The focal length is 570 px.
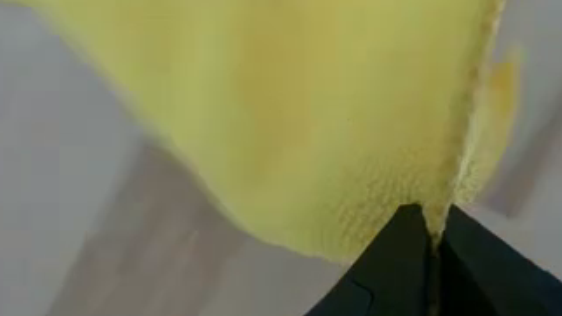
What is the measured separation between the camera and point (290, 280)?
0.212 metres

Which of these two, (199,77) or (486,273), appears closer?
(486,273)

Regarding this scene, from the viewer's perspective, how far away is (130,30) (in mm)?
189

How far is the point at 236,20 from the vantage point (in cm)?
18.5

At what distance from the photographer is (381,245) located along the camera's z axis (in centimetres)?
8.5

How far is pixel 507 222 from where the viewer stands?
0.688ft

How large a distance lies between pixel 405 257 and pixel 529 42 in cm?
14.8

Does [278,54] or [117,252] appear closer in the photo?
[278,54]

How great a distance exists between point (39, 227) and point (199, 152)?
0.060m

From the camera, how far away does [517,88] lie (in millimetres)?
198

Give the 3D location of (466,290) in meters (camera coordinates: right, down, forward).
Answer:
(0.025, 0.018, 0.074)

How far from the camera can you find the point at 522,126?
7.94 inches

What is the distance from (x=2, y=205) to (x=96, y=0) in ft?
0.246

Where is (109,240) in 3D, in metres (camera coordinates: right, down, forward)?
(-0.058, 0.028, 0.207)

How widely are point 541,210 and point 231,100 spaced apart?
12.5 cm

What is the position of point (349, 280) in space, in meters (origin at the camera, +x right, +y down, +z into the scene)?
(0.009, 0.016, 0.073)

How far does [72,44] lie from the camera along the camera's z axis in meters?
0.193

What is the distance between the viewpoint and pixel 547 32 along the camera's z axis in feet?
0.637

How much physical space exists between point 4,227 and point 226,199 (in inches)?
2.89

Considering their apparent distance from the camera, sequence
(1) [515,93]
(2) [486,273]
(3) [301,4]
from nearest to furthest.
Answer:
(2) [486,273], (3) [301,4], (1) [515,93]

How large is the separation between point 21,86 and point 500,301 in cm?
17.4

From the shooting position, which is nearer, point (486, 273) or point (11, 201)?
point (486, 273)

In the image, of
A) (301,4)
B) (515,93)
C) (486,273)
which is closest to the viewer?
(486,273)
